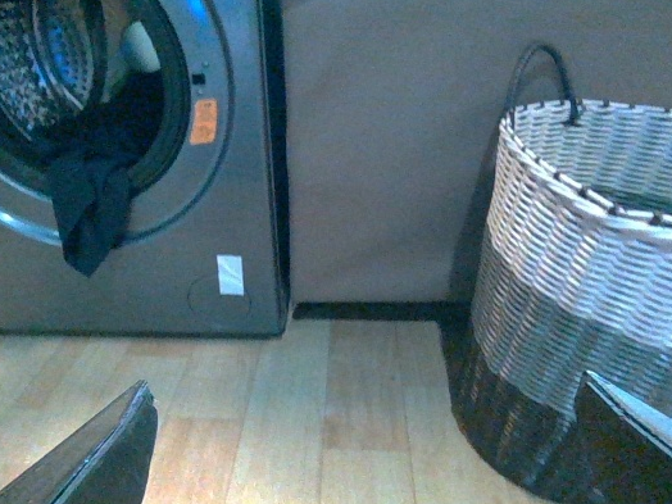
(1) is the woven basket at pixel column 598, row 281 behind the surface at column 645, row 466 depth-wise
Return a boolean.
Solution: true
